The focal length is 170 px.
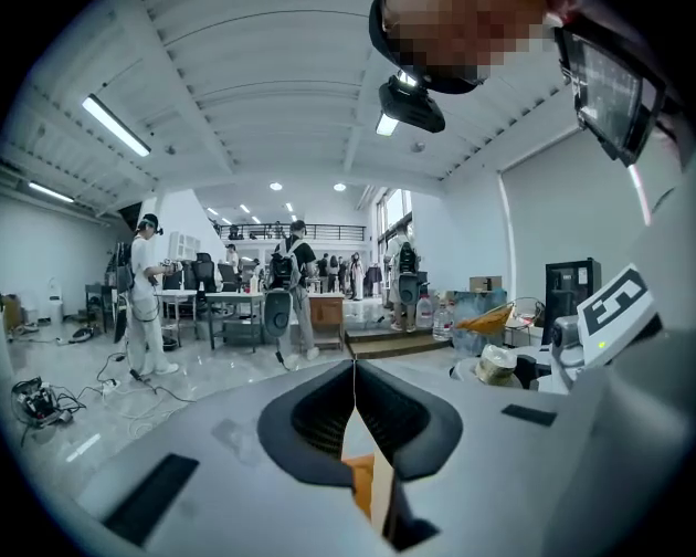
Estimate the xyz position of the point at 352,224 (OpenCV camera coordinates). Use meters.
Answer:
(0.148, -1.615, 4.879)

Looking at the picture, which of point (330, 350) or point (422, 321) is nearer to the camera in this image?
point (330, 350)

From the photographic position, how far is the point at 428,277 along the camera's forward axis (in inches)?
131.75

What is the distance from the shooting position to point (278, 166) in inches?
85.01

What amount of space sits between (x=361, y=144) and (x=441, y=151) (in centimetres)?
115.6

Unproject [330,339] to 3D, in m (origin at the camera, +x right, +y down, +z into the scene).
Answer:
(-0.228, 0.816, 2.136)

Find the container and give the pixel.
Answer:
[498,363]

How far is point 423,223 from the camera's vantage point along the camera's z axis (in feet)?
11.253

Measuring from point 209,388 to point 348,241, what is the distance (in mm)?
4617

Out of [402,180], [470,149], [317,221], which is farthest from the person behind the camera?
[317,221]

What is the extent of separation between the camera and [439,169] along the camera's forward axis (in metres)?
2.280

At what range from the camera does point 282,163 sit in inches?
85.10

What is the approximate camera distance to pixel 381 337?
2124 millimetres

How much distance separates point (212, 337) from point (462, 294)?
10.690 feet

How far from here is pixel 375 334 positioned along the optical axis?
214.5cm

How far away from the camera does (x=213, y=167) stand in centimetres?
191.2

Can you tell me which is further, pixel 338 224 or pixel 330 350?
pixel 338 224

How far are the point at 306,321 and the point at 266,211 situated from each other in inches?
173.19
